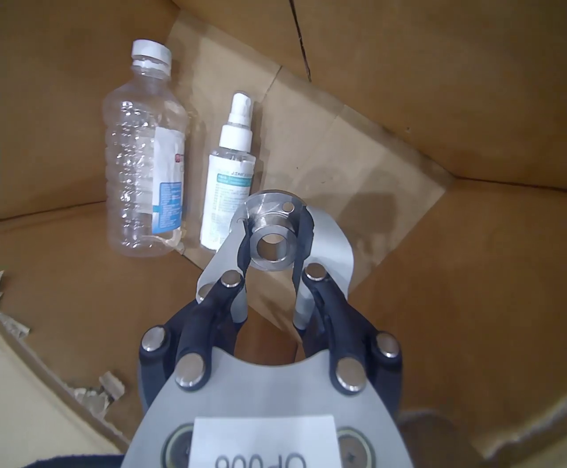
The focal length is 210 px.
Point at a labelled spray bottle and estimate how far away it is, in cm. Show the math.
Pixel: (231, 163)
Opposite edges: (208, 168), (252, 175)
Span in pixels = sqrt((252 - 208)**2 + (175 - 168)**2) = 45 px
Real span ~ 3.6 cm
Distance = focal length * real span / span in pixels = 210 * 3.6 / 45 = 16.8 cm
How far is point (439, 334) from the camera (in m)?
0.10
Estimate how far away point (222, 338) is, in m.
0.07
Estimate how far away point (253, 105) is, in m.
0.19
